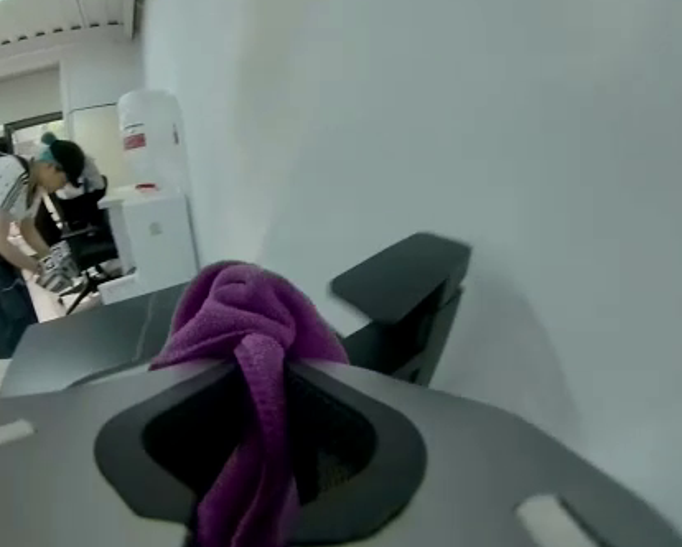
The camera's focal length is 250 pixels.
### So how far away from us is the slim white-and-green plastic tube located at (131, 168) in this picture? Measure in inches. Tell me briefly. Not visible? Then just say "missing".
missing

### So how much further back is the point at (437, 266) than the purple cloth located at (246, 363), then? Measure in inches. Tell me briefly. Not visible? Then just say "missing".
Depth difference is 2.9in.

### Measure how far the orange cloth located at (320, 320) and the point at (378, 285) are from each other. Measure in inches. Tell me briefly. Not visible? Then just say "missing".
missing

